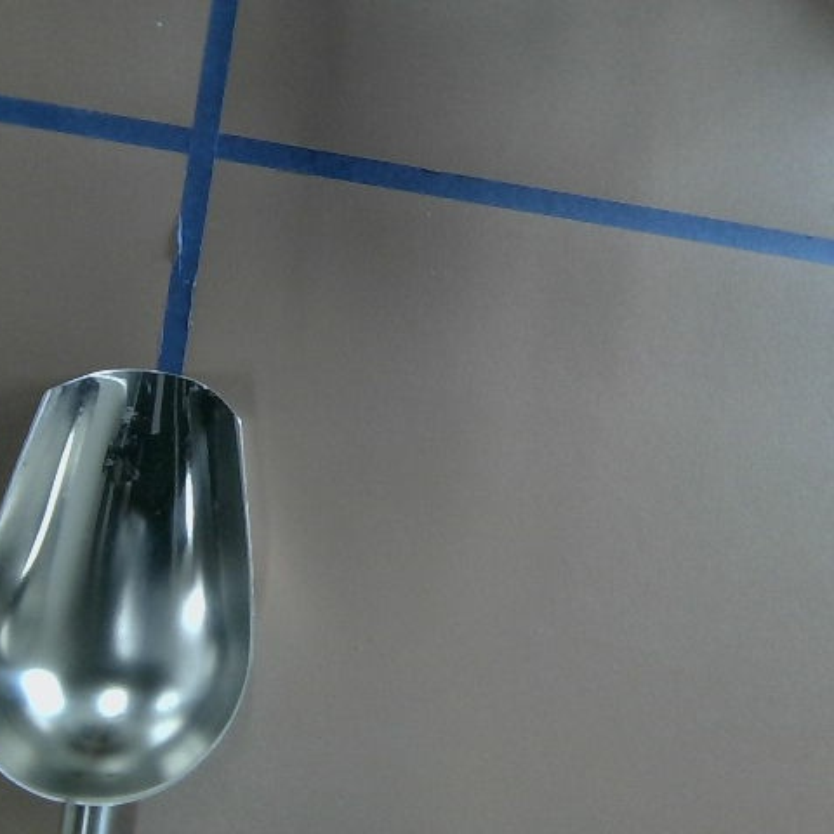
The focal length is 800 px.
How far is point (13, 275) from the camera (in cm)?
30.3
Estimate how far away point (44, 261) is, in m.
0.304
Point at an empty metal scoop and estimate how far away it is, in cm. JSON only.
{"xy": [112, 591], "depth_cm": 28.1}
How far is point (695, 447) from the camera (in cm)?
32.7
